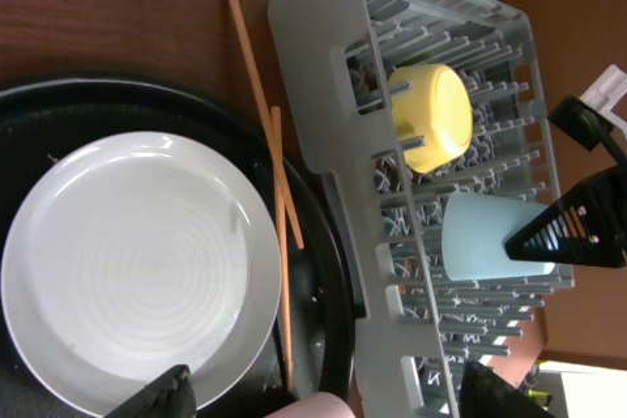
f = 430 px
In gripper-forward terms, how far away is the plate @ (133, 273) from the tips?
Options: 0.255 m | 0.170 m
0.170 m
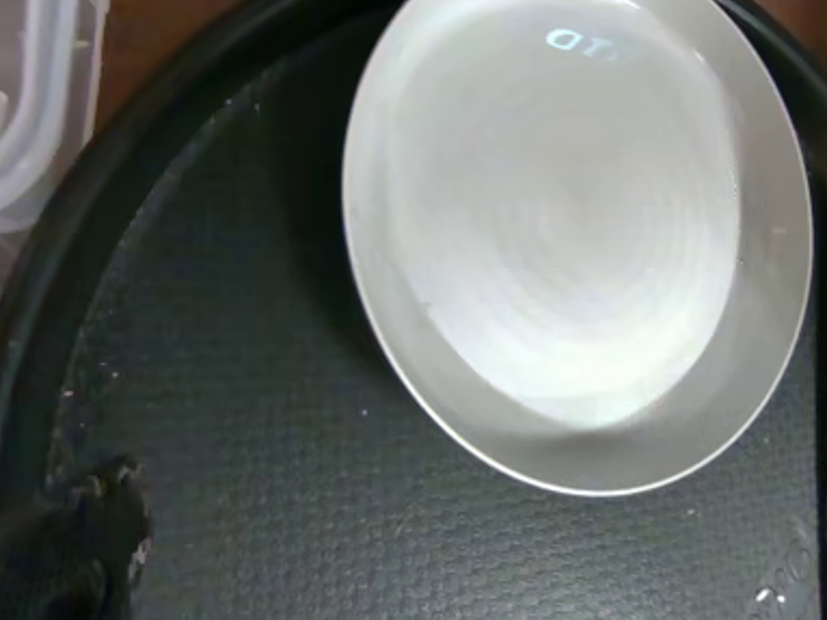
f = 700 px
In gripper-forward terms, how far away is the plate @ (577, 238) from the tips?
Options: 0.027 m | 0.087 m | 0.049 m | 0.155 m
0.155 m
